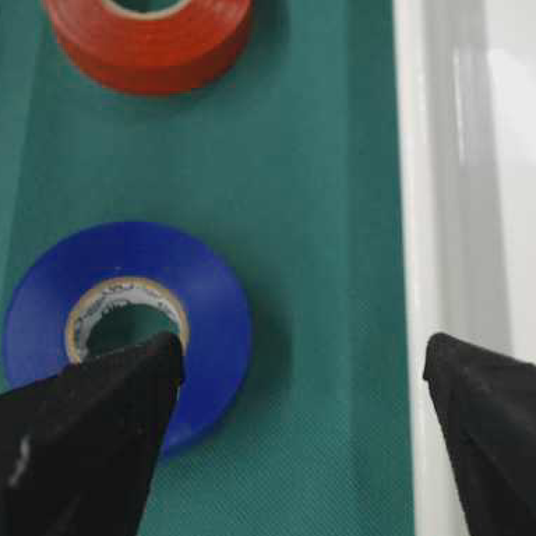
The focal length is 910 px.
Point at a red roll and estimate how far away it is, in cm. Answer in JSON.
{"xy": [165, 52], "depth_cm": 30.8}
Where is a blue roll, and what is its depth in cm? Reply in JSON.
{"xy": [112, 265], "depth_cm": 28.3}
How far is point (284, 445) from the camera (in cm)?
28.6
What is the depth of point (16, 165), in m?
0.312
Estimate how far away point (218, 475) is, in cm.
28.2
